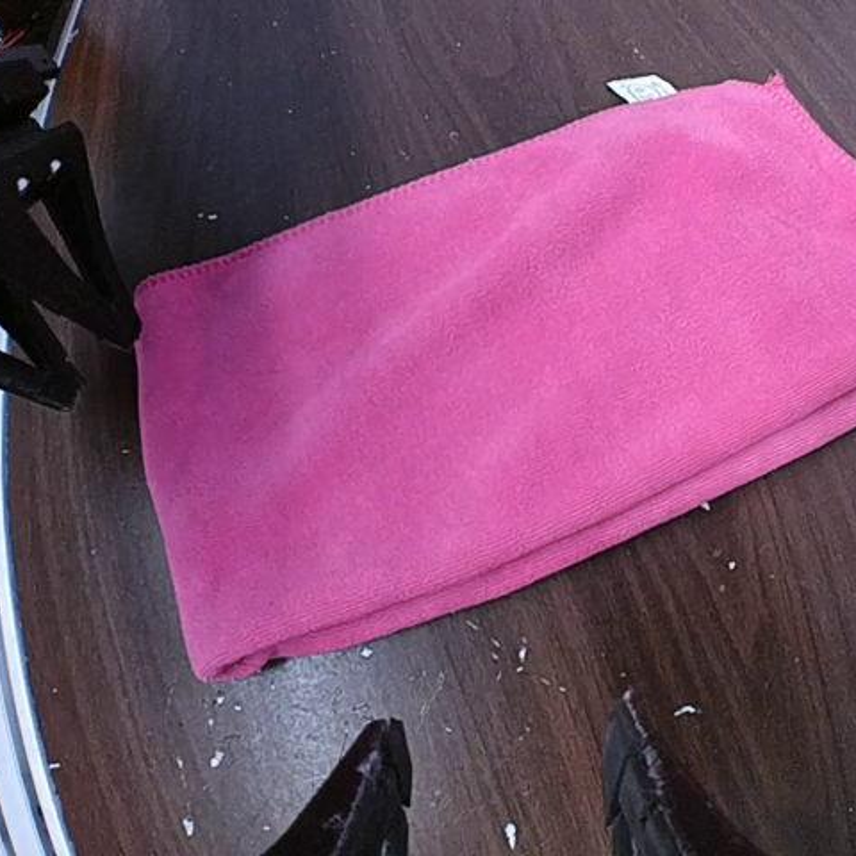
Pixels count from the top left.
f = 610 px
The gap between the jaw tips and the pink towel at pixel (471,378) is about 12.1 centimeters.
